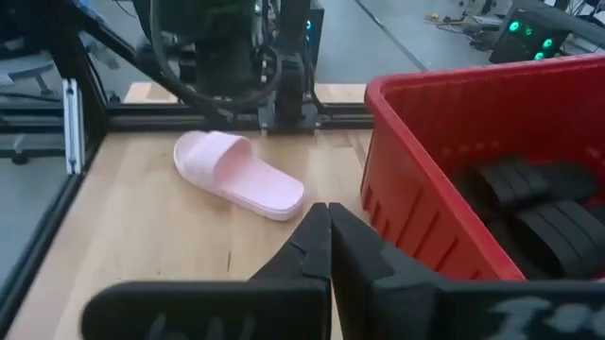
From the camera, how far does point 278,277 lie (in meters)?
0.06

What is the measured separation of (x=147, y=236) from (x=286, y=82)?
34.2 centimetres

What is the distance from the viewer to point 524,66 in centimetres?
43.5

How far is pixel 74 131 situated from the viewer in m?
0.50

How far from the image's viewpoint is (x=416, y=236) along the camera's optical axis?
0.33m

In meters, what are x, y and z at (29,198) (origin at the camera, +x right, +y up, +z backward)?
(-0.405, -0.045, -0.453)

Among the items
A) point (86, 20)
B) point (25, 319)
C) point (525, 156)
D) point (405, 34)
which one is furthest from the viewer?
point (405, 34)

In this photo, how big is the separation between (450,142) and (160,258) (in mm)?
466

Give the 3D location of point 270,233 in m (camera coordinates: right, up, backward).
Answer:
(-0.046, -0.096, -0.452)

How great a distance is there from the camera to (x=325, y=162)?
0.57m

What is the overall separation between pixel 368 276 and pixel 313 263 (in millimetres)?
11

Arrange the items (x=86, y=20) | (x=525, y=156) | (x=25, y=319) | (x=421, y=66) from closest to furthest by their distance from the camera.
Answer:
(x=25, y=319), (x=86, y=20), (x=525, y=156), (x=421, y=66)

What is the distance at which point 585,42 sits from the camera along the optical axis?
2.74 m

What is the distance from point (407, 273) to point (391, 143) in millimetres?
302

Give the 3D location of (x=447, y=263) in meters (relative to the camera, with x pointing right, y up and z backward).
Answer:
(0.135, -0.088, -0.284)

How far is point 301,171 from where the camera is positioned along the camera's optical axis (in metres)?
0.55

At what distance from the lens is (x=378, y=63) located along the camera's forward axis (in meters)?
2.90

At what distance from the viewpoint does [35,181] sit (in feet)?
1.56

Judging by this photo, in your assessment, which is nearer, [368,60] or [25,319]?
[25,319]

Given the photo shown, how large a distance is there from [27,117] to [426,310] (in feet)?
2.46

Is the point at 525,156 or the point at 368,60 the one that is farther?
the point at 368,60

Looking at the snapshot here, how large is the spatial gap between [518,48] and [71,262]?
380.3cm

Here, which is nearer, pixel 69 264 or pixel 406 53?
pixel 69 264
